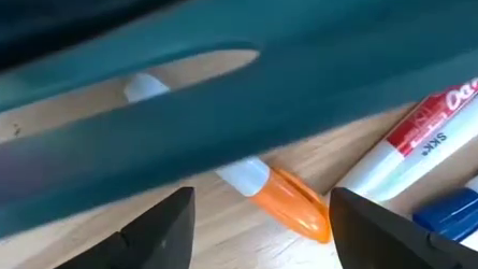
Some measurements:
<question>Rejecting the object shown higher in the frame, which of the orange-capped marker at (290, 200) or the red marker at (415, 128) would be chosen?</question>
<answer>the orange-capped marker</answer>
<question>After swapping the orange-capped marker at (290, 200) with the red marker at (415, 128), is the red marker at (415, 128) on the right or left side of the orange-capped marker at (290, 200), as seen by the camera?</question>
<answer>left</answer>
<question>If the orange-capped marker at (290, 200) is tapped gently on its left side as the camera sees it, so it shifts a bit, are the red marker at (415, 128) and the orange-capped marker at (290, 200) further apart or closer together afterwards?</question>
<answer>closer together</answer>
